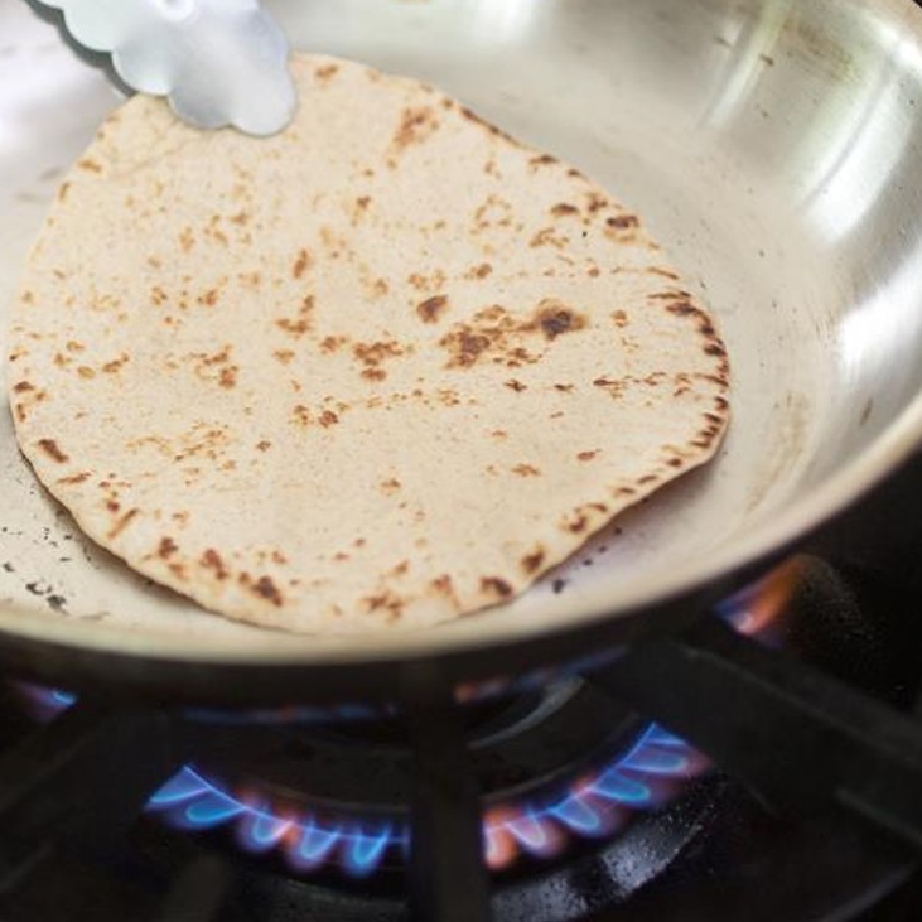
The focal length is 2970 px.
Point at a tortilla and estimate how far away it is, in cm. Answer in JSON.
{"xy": [353, 360], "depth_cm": 64.2}
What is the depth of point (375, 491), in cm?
60.1
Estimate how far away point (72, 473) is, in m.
0.62
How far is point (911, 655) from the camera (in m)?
0.58
